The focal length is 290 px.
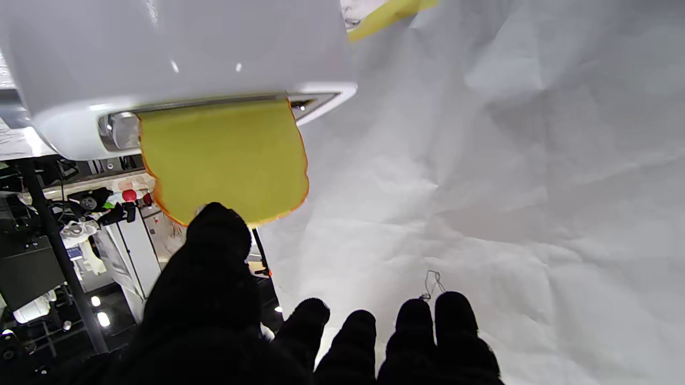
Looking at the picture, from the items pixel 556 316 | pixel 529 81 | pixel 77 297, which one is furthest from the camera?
pixel 77 297

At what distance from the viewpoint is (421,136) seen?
0.777 metres

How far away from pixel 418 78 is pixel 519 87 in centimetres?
22.7

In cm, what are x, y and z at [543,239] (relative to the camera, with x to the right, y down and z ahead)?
(41.9, 7.0, 58.8)

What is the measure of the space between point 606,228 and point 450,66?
47.2 centimetres

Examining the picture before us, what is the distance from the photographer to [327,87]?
0.703ft

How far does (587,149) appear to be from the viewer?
1.767 ft

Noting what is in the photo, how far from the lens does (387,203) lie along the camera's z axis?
2.811 feet

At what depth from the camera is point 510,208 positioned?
64.4 centimetres

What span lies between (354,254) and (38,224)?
46.71 inches

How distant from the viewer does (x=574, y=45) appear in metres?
0.546

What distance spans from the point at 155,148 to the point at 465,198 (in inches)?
27.99

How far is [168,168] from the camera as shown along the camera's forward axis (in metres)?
0.174

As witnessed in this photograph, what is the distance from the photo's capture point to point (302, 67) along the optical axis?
0.651ft

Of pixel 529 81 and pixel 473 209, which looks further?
pixel 473 209

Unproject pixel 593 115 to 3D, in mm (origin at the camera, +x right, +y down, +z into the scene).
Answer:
(474, -164, 531)

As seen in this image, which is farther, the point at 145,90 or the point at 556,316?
the point at 556,316

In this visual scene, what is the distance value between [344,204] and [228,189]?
722mm

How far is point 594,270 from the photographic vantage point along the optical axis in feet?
1.724

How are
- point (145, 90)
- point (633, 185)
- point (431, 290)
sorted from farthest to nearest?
point (431, 290), point (633, 185), point (145, 90)

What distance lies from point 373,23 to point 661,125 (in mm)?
589

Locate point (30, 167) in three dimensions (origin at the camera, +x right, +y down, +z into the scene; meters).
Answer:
(-1.066, -0.131, 1.000)

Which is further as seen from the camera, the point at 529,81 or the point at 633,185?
the point at 529,81
